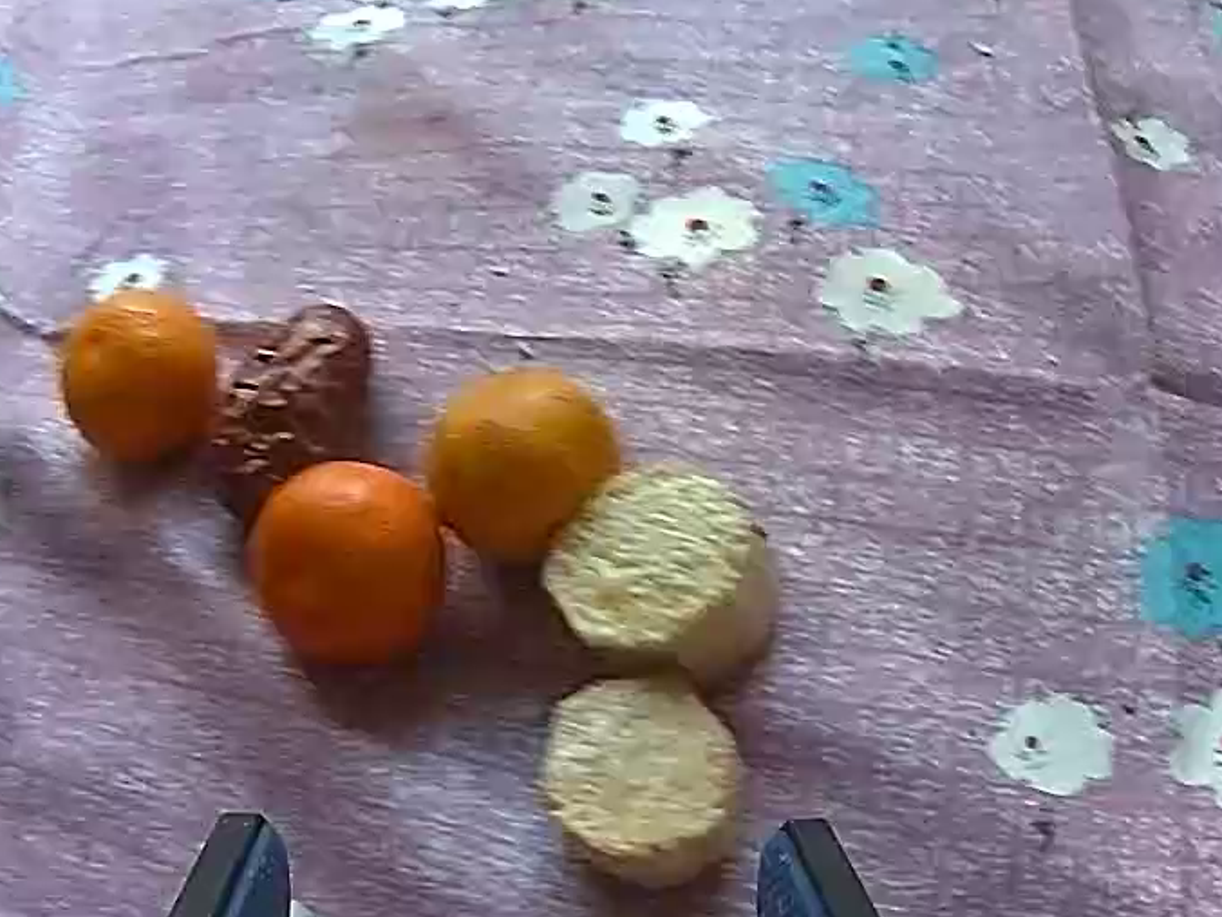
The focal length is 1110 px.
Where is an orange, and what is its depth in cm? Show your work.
Pixel: (347, 539)
Edge pixels: (346, 462), (346, 664)
Apparent span = 664 − 462 = 202 px
Actual span ≈ 3.3 cm
Depth = focal length × actual span ÷ apparent span = 1110 × 3.3 ÷ 202 = 18.1 cm
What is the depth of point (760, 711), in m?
0.17
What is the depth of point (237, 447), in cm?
19.4
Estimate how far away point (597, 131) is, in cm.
24.5
